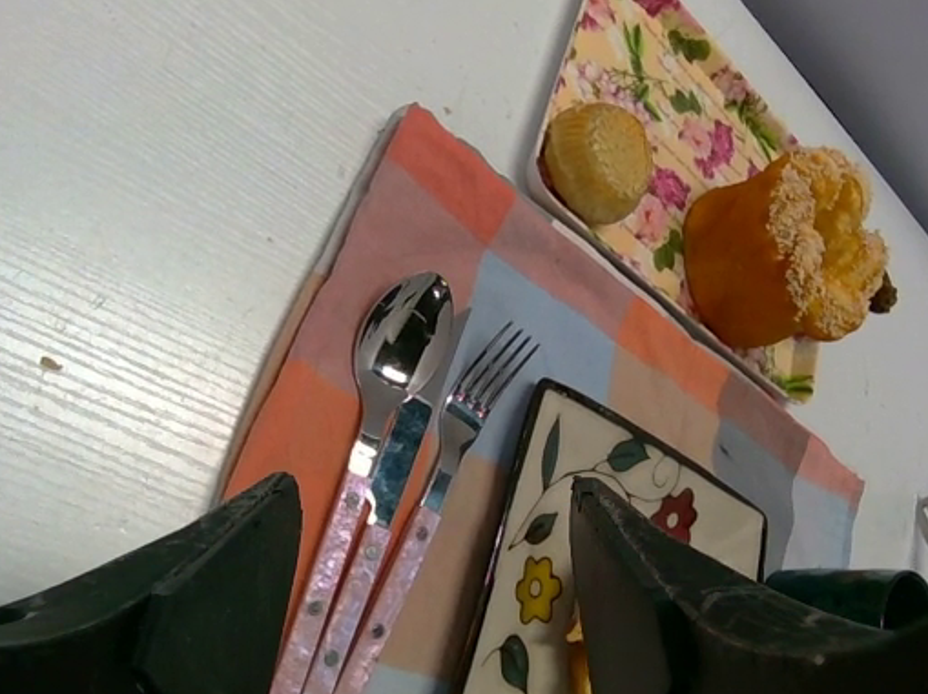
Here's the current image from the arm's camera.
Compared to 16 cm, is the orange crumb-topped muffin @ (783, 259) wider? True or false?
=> false
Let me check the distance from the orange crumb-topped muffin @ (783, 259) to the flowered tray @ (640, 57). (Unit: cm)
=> 17.1 cm or so.
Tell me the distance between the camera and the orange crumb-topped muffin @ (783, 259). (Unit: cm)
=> Depth: 42.0 cm.
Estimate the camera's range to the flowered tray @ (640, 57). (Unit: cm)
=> About 47.3 cm.
